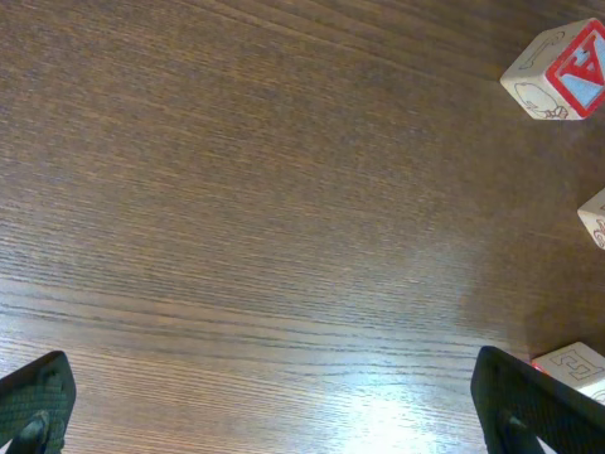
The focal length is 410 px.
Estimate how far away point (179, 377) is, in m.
0.225
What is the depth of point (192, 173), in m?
0.197
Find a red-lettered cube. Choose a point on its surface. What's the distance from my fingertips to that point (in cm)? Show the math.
Where the fingertips would meet: at (272, 372), depth ≈ 9.5 cm
Red-lettered cube: at (565, 75), depth ≈ 17.1 cm
Ahead = object depth - fingertip depth = 17.1 - 9.5 = 7.6 cm
Right of the fingertips ≈ 12.3 cm
Down from the fingertips ≈ -9.8 cm
Total distance = sqrt(ahead^2 + right^2 + down^2) = sqrt(7.6^2 + 12.3^2 + (-9.8)^2) = 17.5 cm
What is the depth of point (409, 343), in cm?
23.4
